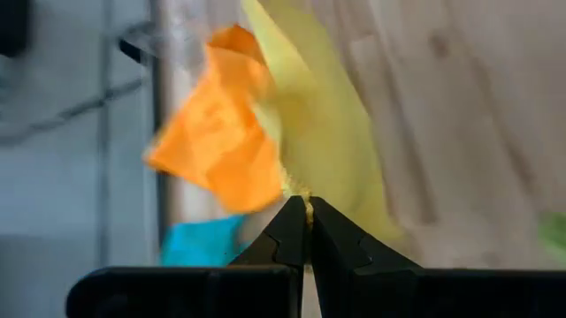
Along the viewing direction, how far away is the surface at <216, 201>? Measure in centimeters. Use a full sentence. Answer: The depth of the surface at <216, 201> is 46.5 centimeters.
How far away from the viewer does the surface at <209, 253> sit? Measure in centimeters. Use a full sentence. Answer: The depth of the surface at <209, 253> is 40.7 centimeters.
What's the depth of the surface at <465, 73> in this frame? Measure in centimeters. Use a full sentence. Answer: The range from the camera to the surface at <465, 73> is 36.4 centimeters.
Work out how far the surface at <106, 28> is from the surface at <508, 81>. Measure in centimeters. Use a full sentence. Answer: Measured point to point, the surface at <106, 28> and the surface at <508, 81> are 280.5 centimeters apart.
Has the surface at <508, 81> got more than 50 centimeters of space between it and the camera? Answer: no
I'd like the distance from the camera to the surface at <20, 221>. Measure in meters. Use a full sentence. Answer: In this image, the depth of the surface at <20, 221> is roughly 2.164 meters.
